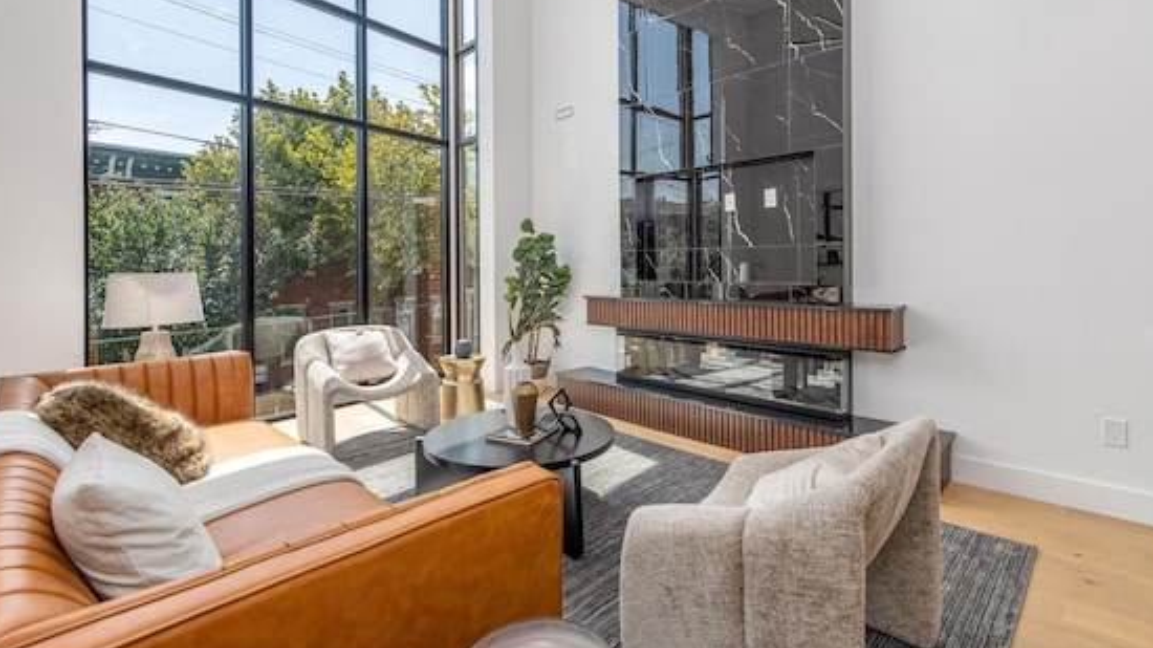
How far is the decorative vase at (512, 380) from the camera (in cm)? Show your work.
Edges: (516, 348), (510, 428)
Real span ≈ 37.2 cm
Span in the image = sqrt((516 - 510)^2 + (428 - 348)^2) = 80 px
Focal length ≈ 560 px
Depth = focal length * real span / span in the image = 560 * 37.2 / 80 = 260.4 cm
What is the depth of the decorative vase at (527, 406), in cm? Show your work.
Edges: (526, 381), (526, 438)
Real span ≈ 25.2 cm
Span in the image = 438 - 381 = 57 px
Depth = focal length * real span / span in the image = 560 * 25.2 / 57 = 247.6 cm
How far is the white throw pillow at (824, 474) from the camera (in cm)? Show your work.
Edges: (746, 498), (884, 442)
Real span ≈ 42.6 cm
Span in the image = sqrt((884 - 746)^2 + (498 - 442)^2) = 149 px
Depth = focal length * real span / span in the image = 560 * 42.6 / 149 = 160.1 cm
